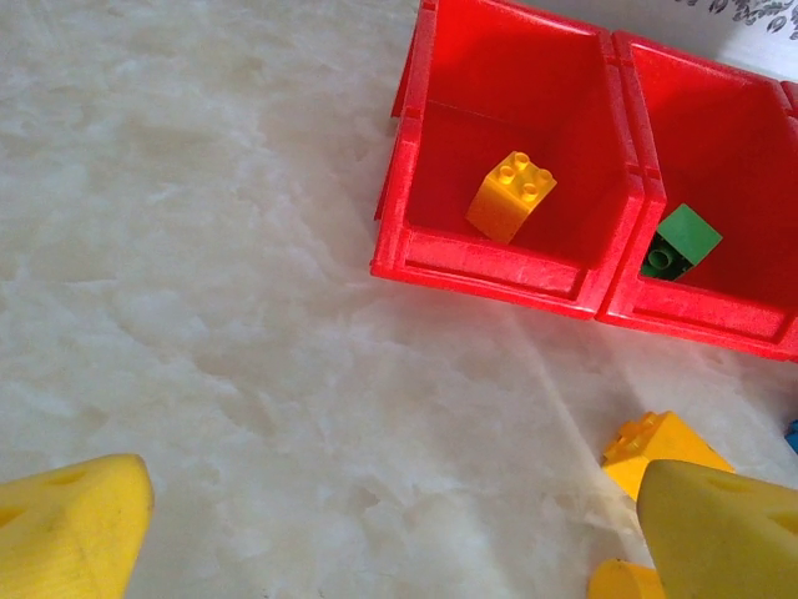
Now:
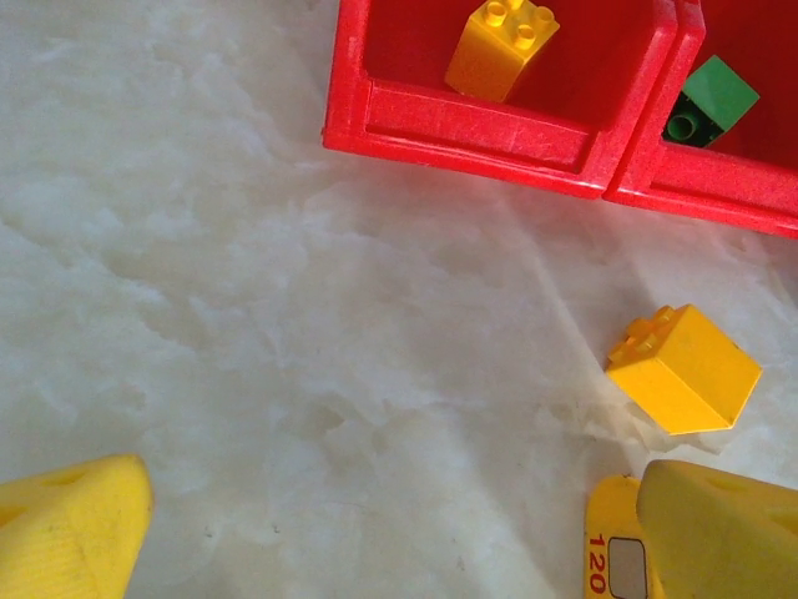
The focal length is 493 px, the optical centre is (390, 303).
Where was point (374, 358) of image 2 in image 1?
[406, 448]
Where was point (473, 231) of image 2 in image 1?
[487, 342]
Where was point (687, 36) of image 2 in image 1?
[653, 202]
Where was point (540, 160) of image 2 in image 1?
[542, 288]
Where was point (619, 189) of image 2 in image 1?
[607, 312]
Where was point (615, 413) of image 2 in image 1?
[611, 504]
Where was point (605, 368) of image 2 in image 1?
[601, 464]
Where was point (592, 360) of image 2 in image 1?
[590, 456]
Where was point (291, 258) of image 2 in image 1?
[339, 362]
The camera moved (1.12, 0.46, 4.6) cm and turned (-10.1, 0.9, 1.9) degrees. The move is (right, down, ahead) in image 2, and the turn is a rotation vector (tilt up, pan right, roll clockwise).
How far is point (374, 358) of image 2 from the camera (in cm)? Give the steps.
Same point in image 1: (406, 448)
Lens distortion: small
With the camera's turn undone = (406, 448) rotated by (10.1, -0.9, -1.9) degrees = (401, 357)
Disparity in x = 401 - 374 = 27 px
Pixels from centre = 401 - 390 = 11 px
Depth = (focal length * move right - pixels from centre * move ahead) / disparity = (493 * 1.12 - 11 * 4.6) / 27 = (552.16 - 50.6) / 27 = 501.56 / 27 = 18.6 cm
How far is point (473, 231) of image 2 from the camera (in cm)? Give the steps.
Same point in image 1: (487, 342)
Lens distortion: small
With the camera's turn undone = (487, 342) rotated by (10.1, -0.9, -1.9) degrees = (479, 252)
Disparity in y = 252 - 231 = 21 px
Pixels from centre = 252 - 303 = -51 px
Depth = (focal length * move down - pixels from centre * move ahead) / disparity = (493 * 0.46 - (-51) * 4.6) / 21 = (226.78 - (-234.6)) / 21 = 461.38 / 21 = 22.0 cm
